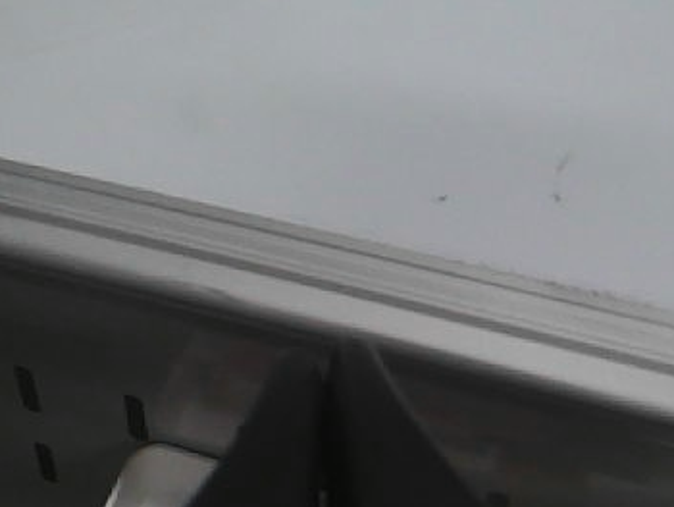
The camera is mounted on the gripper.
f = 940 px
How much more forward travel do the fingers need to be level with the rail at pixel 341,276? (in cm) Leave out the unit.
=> 9.7
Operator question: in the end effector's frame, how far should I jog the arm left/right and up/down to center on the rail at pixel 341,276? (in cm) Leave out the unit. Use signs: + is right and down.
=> [+0.4, +3.2]
